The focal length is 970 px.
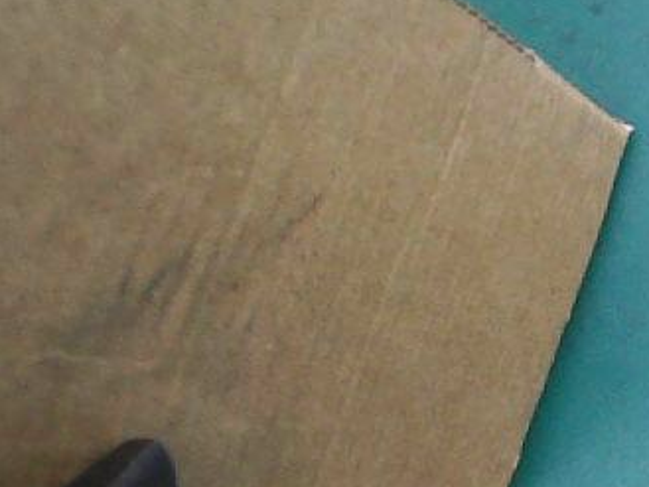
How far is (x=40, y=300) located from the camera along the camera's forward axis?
0.108 m

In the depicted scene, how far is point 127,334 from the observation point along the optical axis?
0.391 feet

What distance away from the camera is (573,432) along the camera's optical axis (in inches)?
9.35

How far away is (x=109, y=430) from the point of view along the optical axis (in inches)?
4.82

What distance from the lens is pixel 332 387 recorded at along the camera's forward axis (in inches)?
6.30

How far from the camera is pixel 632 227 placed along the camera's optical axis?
234 millimetres

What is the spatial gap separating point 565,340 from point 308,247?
0.399 ft

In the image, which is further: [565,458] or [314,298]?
[565,458]

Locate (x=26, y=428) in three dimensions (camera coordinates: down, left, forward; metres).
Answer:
(0.021, 0.033, 0.113)

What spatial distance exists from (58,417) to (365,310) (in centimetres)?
5.8

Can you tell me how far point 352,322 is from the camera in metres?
0.158

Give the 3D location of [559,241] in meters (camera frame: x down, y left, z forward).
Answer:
(0.000, -0.054, 0.219)

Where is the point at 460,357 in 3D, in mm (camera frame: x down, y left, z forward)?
(23, -28, 197)

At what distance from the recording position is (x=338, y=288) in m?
0.151

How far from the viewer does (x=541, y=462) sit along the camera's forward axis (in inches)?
9.48

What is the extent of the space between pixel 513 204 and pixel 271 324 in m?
0.071

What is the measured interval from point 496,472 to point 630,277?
0.059 meters

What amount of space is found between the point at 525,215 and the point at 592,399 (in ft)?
0.207

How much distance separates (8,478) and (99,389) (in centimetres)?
1.3
